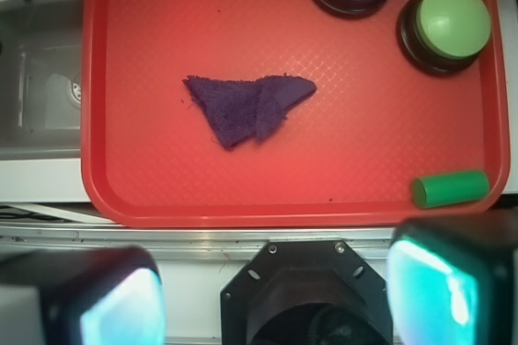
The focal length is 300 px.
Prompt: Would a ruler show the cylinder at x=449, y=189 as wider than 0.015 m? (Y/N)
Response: Y

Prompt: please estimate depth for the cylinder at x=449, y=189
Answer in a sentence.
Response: From the viewpoint of this photo, the cylinder at x=449, y=189 is 26.8 cm away.

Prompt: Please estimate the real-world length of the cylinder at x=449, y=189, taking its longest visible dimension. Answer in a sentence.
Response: Measured along its longest side, the cylinder at x=449, y=189 is about 7.1 cm.

